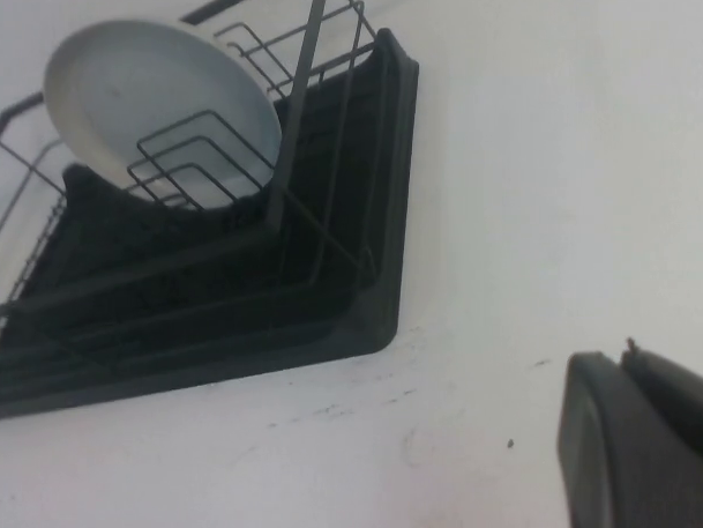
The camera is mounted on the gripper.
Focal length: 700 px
Question: Work out how far the rack near (366,297) is from the camera's viewpoint. No need to be exact.
Answer: Around 436 mm.

Question: Work out how far pixel (84,4) is from the camera's viewpoint. No need to be exact.
Answer: Around 805 mm.

